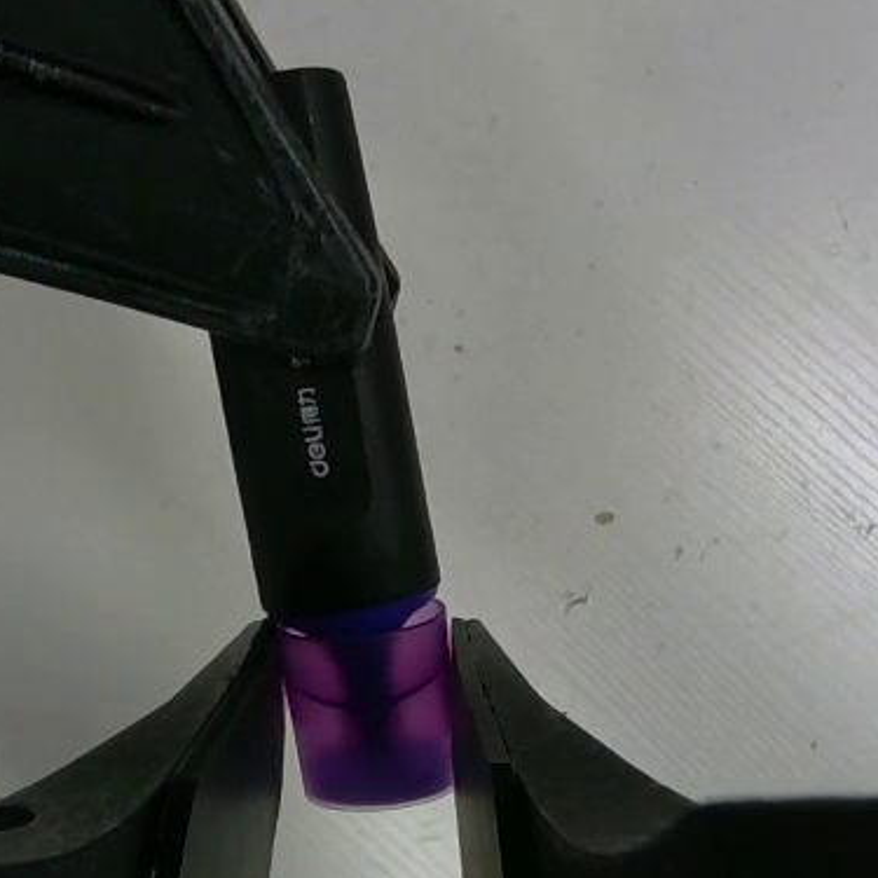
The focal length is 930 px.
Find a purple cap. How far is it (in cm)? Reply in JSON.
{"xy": [368, 696], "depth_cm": 13.4}
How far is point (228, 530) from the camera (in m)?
0.304
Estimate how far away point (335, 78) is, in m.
0.123
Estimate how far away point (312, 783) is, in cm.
14.0
